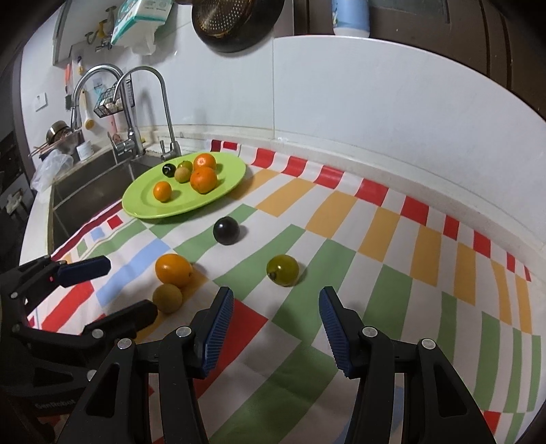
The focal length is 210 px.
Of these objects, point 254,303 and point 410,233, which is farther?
point 410,233

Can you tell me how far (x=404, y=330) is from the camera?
14.5 cm

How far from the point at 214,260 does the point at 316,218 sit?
0.134 meters

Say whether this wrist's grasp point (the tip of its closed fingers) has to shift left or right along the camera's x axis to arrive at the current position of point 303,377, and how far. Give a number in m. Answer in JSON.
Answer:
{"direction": "right", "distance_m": 0.018}

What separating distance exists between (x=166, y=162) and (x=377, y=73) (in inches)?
16.32

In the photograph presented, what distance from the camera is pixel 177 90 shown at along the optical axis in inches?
16.73

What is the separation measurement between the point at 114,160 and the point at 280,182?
0.983 m

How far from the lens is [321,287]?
184 millimetres

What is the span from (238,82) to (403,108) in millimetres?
307

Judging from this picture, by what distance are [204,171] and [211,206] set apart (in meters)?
0.054

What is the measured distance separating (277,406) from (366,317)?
0.102m

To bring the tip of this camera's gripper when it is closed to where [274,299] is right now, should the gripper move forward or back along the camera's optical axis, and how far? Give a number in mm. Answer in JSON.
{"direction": "forward", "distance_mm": 46}

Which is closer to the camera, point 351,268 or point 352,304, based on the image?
point 352,304

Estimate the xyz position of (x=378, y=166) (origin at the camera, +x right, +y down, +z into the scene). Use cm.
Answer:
(15.9, -10.6, 28.7)

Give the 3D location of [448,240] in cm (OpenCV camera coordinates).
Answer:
(24.2, 0.8, 22.3)

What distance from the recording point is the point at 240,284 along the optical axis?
188mm

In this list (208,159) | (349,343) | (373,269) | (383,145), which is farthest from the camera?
(208,159)

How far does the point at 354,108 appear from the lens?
26.1 centimetres

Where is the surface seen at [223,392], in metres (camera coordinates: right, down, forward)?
(-0.037, 0.111, 0.114)

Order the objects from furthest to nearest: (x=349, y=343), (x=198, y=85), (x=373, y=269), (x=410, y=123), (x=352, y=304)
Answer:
(x=198, y=85)
(x=410, y=123)
(x=373, y=269)
(x=352, y=304)
(x=349, y=343)

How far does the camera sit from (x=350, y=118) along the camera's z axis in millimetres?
275

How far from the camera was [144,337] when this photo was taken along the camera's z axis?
0.141 metres

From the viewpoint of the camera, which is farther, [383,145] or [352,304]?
[383,145]

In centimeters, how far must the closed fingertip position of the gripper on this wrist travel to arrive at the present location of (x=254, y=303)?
5.3

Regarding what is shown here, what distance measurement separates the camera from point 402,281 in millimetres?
183

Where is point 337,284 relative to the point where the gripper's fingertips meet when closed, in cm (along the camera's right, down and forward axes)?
(5.6, 0.9, 5.6)

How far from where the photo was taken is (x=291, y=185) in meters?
0.321
